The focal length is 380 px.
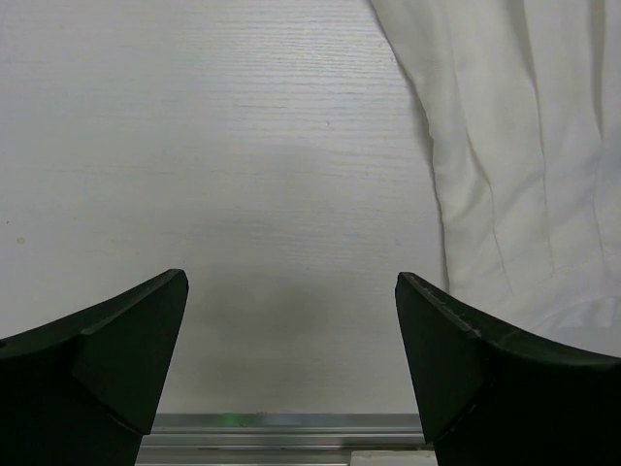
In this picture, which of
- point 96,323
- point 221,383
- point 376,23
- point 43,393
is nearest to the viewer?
point 43,393

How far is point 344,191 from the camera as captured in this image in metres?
0.254

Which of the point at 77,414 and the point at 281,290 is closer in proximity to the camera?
the point at 77,414

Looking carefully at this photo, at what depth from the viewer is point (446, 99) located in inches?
9.56

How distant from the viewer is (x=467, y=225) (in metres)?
0.260

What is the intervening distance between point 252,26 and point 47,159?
156mm

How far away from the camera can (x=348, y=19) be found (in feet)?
0.765

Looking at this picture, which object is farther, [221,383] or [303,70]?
[221,383]

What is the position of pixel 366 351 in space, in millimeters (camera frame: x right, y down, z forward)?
(46, 83, 275)

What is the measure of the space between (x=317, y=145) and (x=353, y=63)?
2.16 inches

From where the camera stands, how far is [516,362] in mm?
65

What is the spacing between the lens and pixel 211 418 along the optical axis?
0.919ft

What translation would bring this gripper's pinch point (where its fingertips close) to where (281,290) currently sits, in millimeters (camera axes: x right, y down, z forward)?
(-9, 21, 115)

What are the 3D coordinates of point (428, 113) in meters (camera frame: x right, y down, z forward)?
(0.080, -0.079, 0.243)

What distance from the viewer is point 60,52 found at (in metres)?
0.231

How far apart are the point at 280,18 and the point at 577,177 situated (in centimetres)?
22.1

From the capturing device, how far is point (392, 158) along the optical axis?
0.823 feet

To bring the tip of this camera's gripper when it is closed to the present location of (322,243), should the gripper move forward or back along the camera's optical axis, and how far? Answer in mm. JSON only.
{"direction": "forward", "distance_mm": 110}

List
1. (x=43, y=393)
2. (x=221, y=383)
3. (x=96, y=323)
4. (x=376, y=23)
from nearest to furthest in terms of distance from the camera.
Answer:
(x=43, y=393)
(x=96, y=323)
(x=376, y=23)
(x=221, y=383)

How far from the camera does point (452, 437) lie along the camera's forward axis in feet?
0.308

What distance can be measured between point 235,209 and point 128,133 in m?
0.083

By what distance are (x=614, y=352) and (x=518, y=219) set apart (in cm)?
13.4

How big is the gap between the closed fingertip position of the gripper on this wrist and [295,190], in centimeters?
11.3

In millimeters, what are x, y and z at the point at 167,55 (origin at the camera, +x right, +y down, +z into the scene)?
(-84, -112, 234)

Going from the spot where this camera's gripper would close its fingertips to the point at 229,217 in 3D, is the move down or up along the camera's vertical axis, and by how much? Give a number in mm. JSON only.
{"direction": "up", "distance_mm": 29}

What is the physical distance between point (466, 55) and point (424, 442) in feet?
0.908

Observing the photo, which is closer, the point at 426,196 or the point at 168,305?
the point at 168,305
